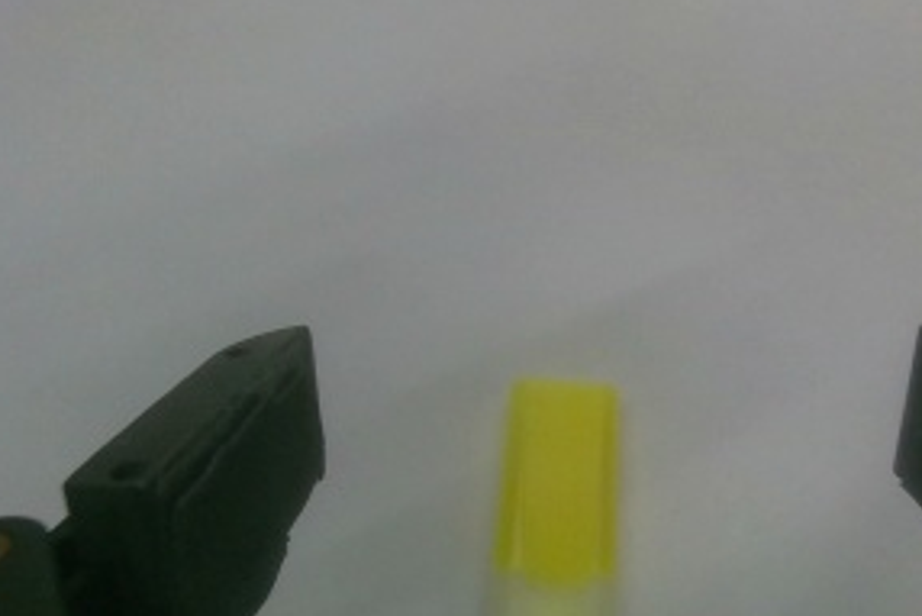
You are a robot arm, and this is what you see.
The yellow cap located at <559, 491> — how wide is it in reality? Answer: 2.5 centimetres.
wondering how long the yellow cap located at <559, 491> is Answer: 4.3 centimetres.
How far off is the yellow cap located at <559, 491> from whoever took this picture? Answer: 15.0 centimetres.
